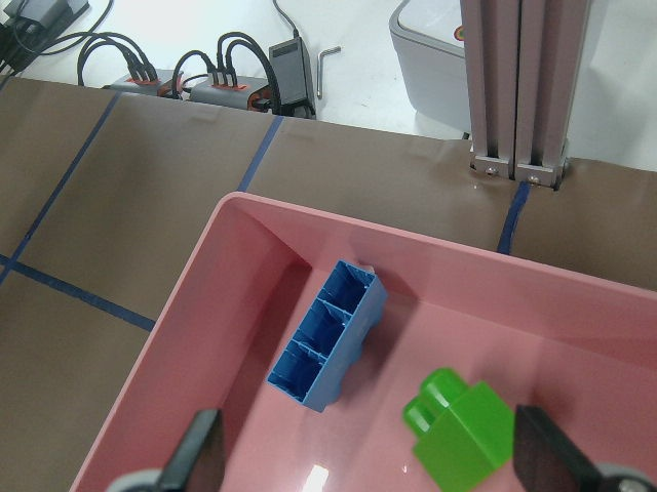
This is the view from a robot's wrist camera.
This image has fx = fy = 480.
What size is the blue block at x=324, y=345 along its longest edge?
about 9.7 centimeters
